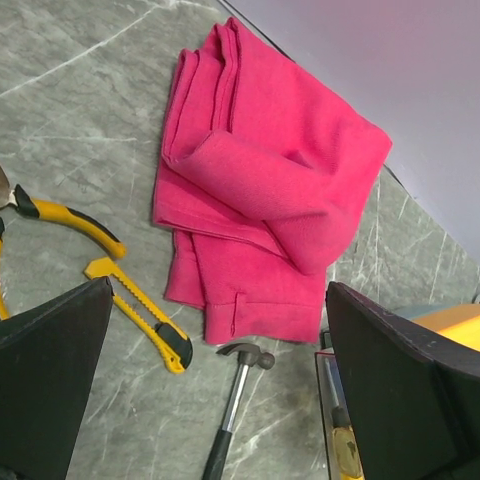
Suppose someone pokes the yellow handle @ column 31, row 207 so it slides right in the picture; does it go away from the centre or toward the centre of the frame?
Toward the centre
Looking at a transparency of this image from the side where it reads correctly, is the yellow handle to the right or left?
Left
